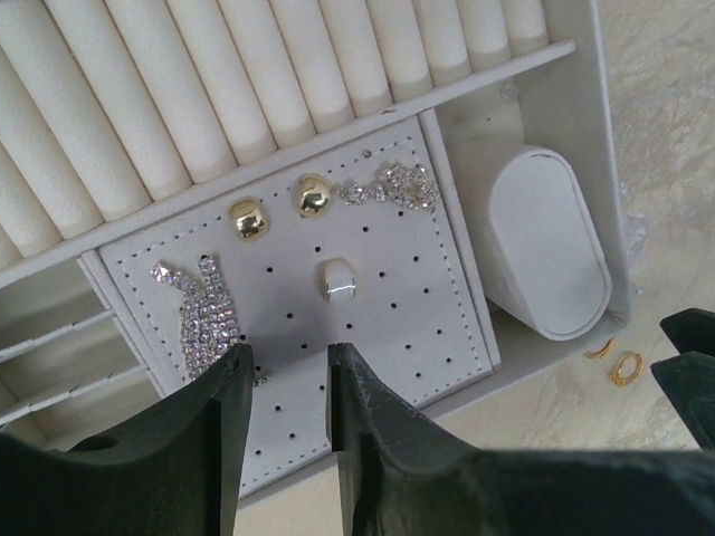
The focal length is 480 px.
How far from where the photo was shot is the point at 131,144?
131 millimetres

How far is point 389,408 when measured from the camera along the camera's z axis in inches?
3.67

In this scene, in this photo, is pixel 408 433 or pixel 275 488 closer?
pixel 408 433

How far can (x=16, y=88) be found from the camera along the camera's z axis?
0.118m

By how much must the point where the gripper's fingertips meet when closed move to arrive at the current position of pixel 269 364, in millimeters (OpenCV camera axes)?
(-9, 5, 6)

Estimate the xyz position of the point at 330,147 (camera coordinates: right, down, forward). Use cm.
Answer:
(-0.8, -3.5, 14.1)

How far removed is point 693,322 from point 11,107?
225 mm

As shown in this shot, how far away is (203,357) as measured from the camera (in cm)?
14.6

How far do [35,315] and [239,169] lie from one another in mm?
95

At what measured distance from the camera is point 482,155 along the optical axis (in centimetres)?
15.7

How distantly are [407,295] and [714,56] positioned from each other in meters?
0.224

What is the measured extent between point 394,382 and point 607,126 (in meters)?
0.105

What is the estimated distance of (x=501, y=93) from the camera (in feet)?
0.599

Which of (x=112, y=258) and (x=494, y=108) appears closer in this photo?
(x=112, y=258)

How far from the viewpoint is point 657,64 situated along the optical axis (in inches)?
9.84

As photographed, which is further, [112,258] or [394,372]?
[394,372]

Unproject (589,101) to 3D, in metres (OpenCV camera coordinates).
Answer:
(0.071, -0.051, 0.153)

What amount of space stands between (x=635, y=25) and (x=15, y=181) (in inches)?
10.66

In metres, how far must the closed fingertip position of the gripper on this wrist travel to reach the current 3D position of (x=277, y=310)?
0.015

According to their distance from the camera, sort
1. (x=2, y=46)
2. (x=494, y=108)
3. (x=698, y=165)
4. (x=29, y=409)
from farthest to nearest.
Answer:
1. (x=698, y=165)
2. (x=494, y=108)
3. (x=29, y=409)
4. (x=2, y=46)

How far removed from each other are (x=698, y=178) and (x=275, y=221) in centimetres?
25.7

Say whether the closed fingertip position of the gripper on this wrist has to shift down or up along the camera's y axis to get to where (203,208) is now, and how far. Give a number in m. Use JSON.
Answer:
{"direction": "up", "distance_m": 0.044}

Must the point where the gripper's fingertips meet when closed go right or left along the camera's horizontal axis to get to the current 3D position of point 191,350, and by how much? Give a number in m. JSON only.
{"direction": "left", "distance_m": 0.032}

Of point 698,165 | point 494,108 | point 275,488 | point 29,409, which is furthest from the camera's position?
point 698,165

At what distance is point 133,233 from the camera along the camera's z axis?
0.132m

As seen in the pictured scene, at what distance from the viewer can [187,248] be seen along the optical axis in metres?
0.137

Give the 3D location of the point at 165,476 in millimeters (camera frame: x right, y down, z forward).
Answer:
(-24, 26, 59)
